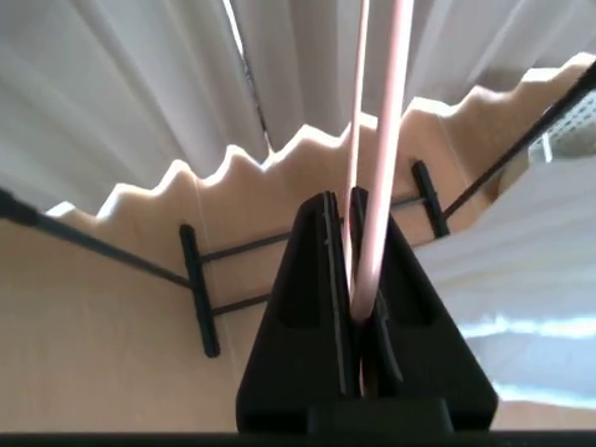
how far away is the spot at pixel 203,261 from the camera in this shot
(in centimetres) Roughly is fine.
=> Approximately 123 cm.
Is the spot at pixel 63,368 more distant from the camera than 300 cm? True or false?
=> false
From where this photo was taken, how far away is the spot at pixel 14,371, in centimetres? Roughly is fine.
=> About 117 cm.
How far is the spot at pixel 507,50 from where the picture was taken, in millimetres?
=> I'd say 1025 mm.
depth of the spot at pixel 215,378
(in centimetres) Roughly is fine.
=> Roughly 113 cm from the viewpoint.
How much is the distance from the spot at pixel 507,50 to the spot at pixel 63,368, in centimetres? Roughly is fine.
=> It's about 150 cm.
